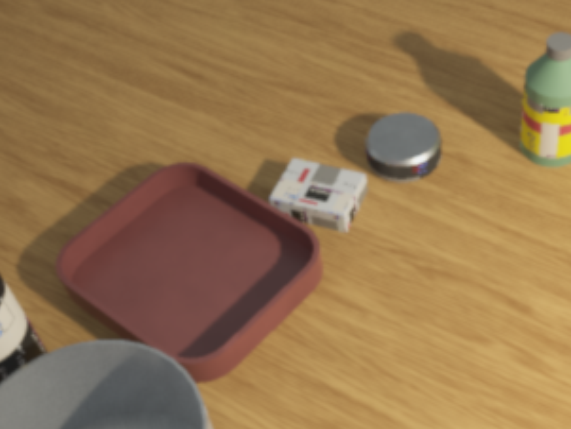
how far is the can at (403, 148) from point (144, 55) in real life I'd say 40.8 centimetres.
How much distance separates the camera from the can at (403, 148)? It's roughly 104.1 centimetres from the lens.
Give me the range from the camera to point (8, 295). Approximately 84.1 centimetres.
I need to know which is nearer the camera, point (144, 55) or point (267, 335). Pretty sure it's point (267, 335).
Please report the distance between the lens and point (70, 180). Close to 113.1 centimetres.
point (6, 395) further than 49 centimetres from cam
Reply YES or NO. YES
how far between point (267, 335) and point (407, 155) ~25.6 centimetres
